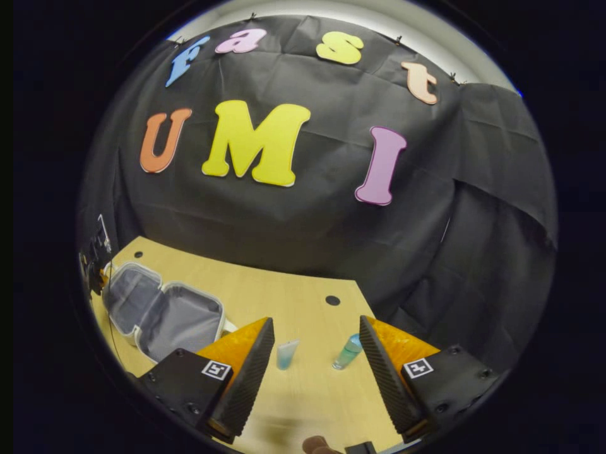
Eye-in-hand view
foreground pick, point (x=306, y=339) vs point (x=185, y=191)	point (x=306, y=339)
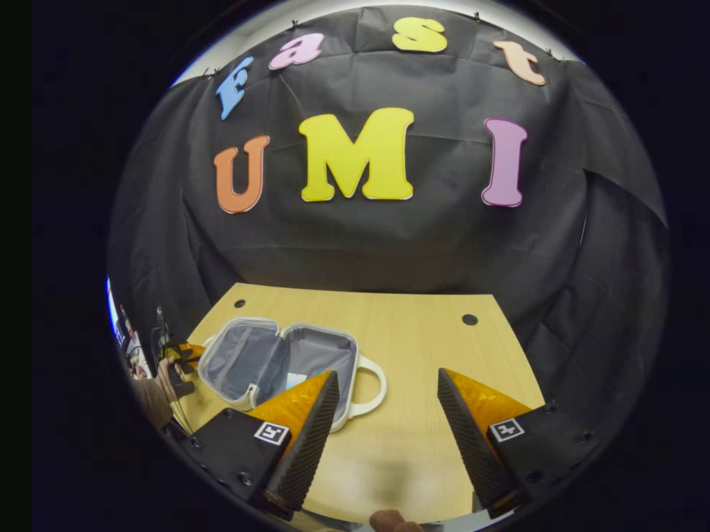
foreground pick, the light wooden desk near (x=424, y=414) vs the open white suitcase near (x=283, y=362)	light wooden desk
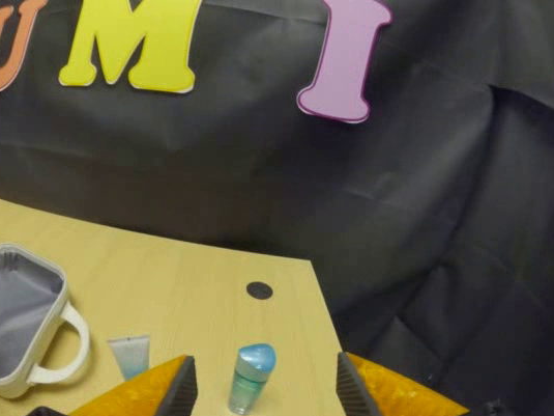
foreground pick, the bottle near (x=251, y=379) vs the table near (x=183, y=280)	bottle
